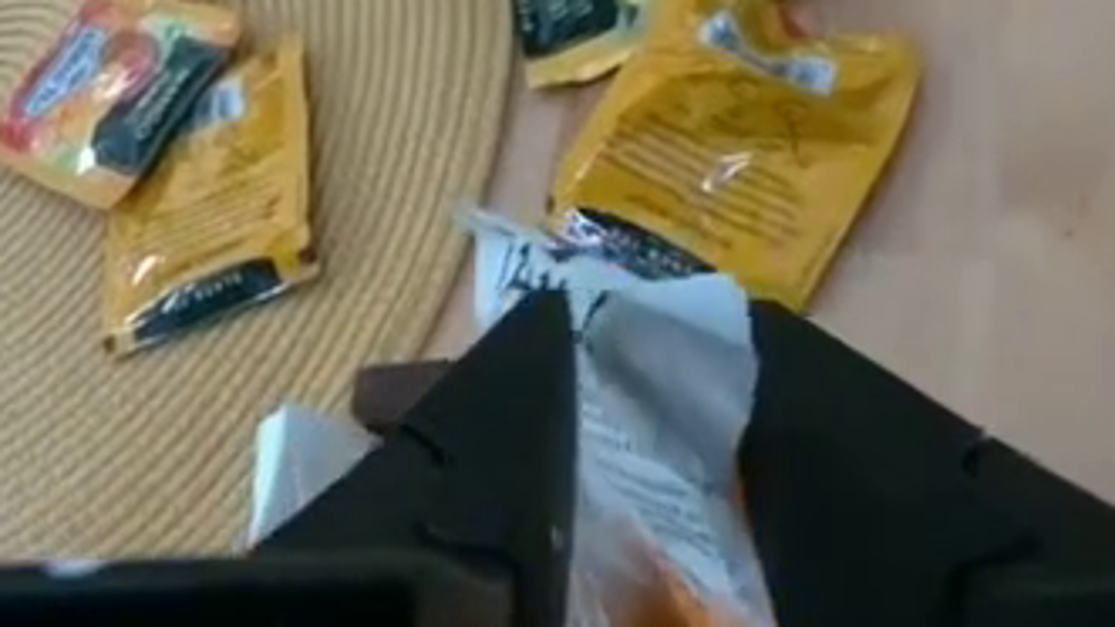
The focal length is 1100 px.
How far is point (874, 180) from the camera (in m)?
0.221
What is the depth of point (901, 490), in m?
0.068
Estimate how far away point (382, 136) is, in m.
0.277
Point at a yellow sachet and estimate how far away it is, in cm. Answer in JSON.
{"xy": [746, 123], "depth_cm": 23.1}
